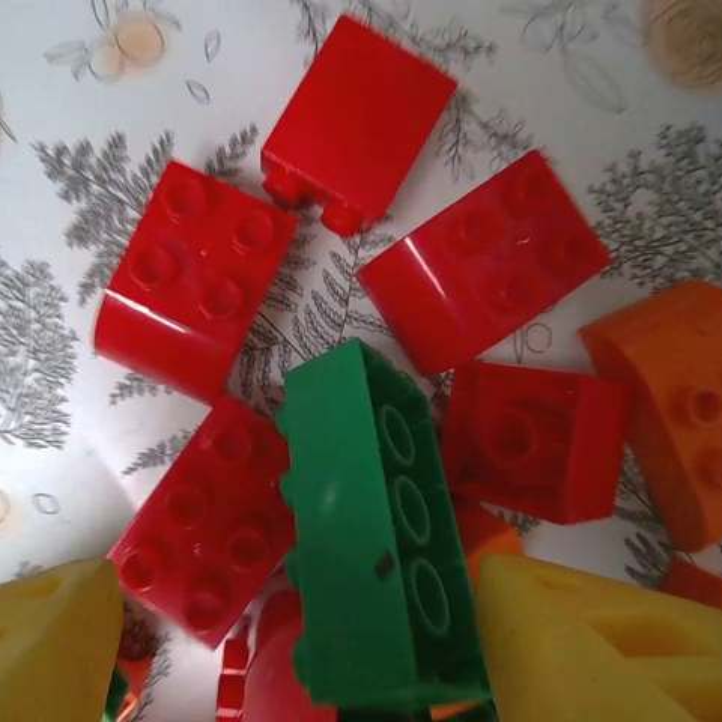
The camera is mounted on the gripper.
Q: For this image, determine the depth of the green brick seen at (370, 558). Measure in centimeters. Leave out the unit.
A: 9.7
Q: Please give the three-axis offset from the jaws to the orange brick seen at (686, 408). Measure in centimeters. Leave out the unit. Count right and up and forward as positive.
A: [8.8, 0.6, 4.4]
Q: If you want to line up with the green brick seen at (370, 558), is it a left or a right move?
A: right
